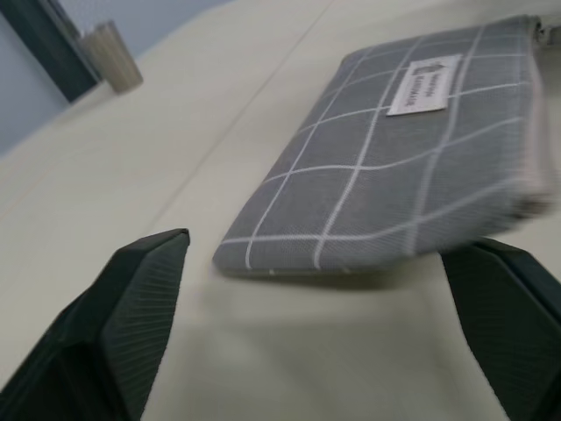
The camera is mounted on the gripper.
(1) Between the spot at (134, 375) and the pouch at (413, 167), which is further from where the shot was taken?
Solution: The pouch at (413, 167)
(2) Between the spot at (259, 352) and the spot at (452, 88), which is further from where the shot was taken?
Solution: The spot at (452, 88)
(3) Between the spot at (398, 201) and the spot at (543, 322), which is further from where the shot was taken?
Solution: The spot at (398, 201)
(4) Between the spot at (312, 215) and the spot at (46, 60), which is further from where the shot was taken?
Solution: The spot at (46, 60)
